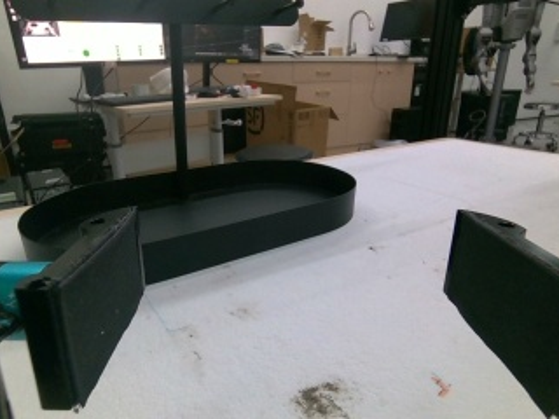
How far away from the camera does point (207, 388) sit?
0.559 ft

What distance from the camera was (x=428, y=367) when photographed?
187mm

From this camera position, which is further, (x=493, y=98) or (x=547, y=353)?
(x=493, y=98)

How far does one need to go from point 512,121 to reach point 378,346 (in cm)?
402.6

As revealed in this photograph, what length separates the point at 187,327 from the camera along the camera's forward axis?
21.1cm

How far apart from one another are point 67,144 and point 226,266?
7.951 feet

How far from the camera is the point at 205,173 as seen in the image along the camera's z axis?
413mm

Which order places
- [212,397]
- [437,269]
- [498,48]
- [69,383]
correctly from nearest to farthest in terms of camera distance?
[69,383] → [212,397] → [437,269] → [498,48]

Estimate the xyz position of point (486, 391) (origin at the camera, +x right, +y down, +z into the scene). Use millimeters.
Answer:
(92, 82, 174)

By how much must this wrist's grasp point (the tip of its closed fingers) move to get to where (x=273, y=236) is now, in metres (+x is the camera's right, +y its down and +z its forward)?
(-0.008, 0.014, 0.184)

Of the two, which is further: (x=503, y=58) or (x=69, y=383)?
(x=503, y=58)

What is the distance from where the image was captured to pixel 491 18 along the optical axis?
9.226 ft

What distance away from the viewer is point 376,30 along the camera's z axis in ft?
11.214

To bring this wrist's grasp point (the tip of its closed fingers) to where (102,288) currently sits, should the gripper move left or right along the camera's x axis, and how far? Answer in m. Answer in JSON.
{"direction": "left", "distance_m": 0.037}

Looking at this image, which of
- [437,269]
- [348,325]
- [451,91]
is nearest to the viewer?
[348,325]

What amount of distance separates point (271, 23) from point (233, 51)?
5.267ft

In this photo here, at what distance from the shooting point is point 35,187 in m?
1.488

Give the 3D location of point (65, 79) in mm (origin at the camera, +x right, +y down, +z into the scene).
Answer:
(-1530, -931, 2606)

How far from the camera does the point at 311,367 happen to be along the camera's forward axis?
0.185m

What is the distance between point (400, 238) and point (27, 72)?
117.46 inches

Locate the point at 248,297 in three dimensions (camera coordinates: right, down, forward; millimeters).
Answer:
(-20, 56, 239)

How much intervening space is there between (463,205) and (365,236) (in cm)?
14.3

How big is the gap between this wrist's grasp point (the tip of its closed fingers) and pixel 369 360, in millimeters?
110

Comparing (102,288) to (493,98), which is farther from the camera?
(493,98)

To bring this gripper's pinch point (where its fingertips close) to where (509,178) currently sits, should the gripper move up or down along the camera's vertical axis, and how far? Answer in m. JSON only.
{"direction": "up", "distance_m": 0.046}

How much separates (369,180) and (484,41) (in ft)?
10.107

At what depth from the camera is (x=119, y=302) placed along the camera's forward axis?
0.255ft
